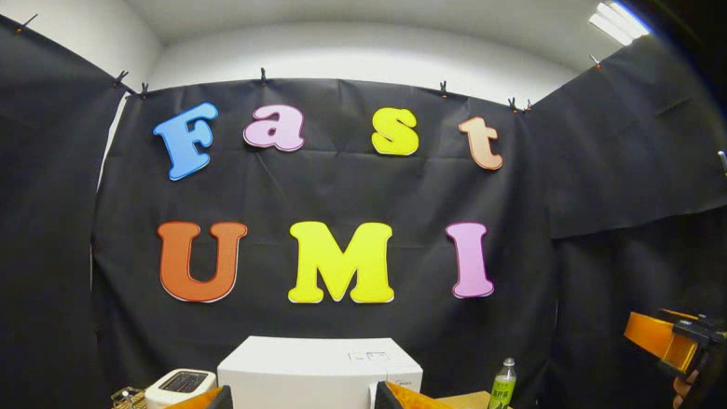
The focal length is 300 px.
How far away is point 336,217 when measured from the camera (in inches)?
39.22

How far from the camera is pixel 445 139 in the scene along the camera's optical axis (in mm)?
1173

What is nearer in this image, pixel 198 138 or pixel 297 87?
pixel 198 138

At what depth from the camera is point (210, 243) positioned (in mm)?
875

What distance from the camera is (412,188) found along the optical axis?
1084 mm

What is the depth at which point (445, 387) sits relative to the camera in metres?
0.836

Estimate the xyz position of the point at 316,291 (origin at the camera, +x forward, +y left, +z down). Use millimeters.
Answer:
(898, 146, 311)

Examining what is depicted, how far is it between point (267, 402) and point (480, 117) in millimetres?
1414

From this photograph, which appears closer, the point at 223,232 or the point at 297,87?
the point at 223,232

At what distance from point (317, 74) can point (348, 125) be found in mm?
350

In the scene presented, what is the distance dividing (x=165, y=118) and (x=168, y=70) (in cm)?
83.5

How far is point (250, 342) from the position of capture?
621mm

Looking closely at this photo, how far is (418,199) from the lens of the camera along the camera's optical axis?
1.067 meters

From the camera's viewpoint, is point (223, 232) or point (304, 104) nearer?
point (223, 232)

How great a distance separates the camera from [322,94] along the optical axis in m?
1.141

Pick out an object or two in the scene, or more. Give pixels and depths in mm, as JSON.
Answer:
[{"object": "microwave", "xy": [317, 393], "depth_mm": 435}]

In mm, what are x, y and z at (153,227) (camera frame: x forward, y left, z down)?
(845, 721, 61)

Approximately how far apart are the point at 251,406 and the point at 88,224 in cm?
91.0
